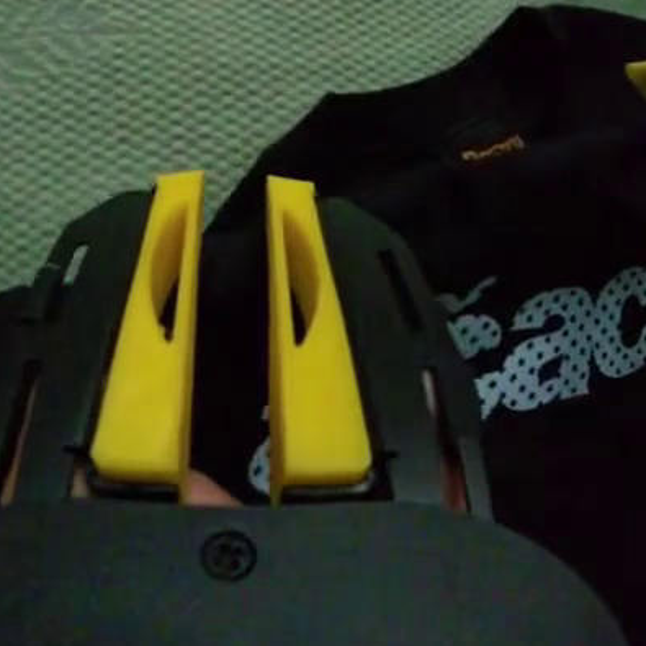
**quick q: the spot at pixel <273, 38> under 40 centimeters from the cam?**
yes

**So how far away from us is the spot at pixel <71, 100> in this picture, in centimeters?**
It's 19.5 centimeters away.

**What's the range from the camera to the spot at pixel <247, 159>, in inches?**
It's roughly 9.0 inches from the lens.

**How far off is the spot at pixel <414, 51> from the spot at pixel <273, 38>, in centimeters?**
It comes to 8.8 centimeters.

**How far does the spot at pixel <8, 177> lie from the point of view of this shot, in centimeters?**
The depth is 19.2 centimeters.

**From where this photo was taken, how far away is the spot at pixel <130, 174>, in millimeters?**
Estimated at 210 millimeters.

